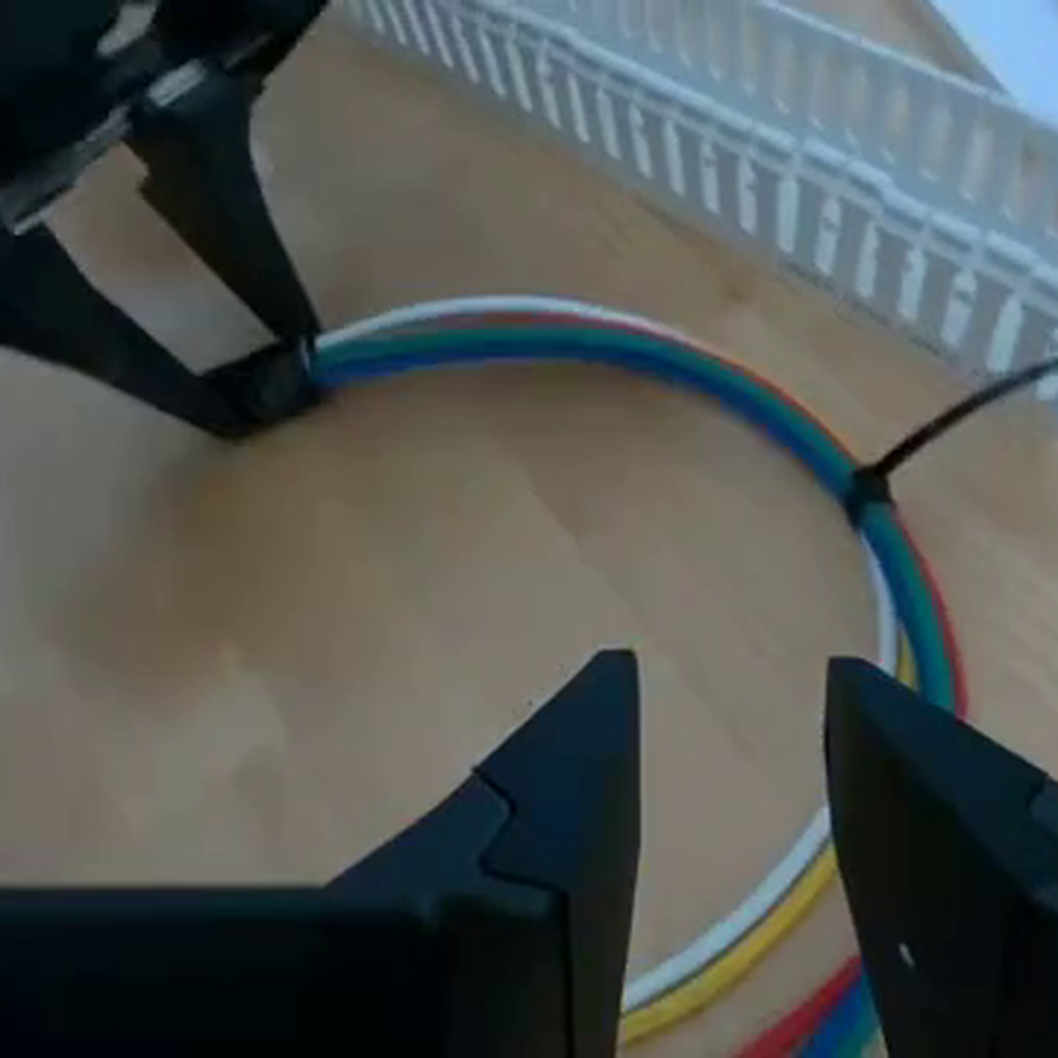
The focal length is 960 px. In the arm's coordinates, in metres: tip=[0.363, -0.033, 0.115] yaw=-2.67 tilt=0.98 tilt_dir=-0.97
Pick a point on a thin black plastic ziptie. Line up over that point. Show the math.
Thin black plastic ziptie: at (1021, 377)
Where the gripper would land: (782, 921)
Gap right in the image ~ 0.074 m
Gap up in the image ~ 0.128 m
Image right, in the arm's axes = (cos(yaw), sin(yaw)) = (cos(-2.67), sin(-2.67)) = (-0.891, -0.454)
Image up, in the arm's axes = (-sin(yaw), cos(yaw)) = (0.454, -0.891)
Move = gap right * image right + gap up * image up = 0.074 * (-0.891, -0.454) + 0.128 * (0.454, -0.891) = (-0.008, -0.148) m
Target = tip + move = (0.363, -0.033) + (-0.008, -0.148) = (0.355, -0.181) m
Length of the move = sqrt((-0.008)**2 + (-0.148)**2) = 0.148 m
Already lined up (within 0.02 m)? 0.148 >= 0.02, so no
